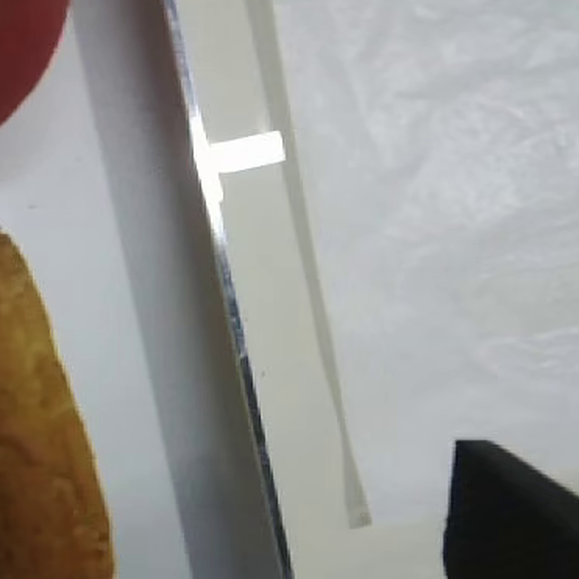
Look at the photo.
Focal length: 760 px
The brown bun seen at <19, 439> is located three centimetres from the end effector's fingertips.
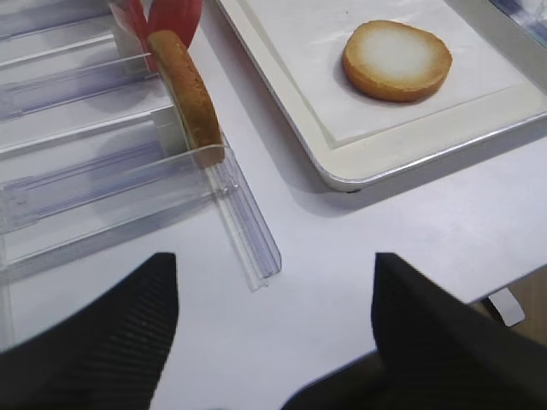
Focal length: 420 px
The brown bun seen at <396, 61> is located thirty-two centimetres from the end effector's fingertips.
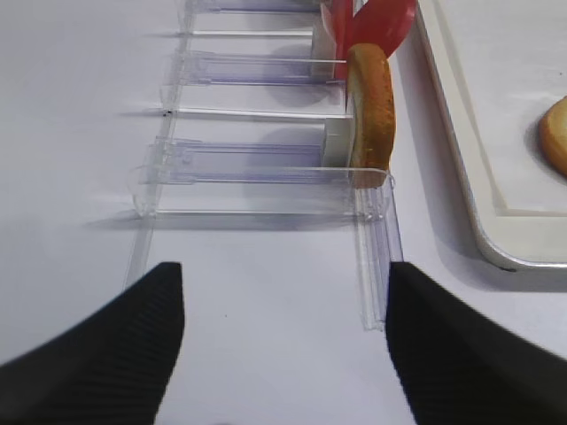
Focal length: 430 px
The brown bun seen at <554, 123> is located thirty-three centimetres from the end effector's fingertips.
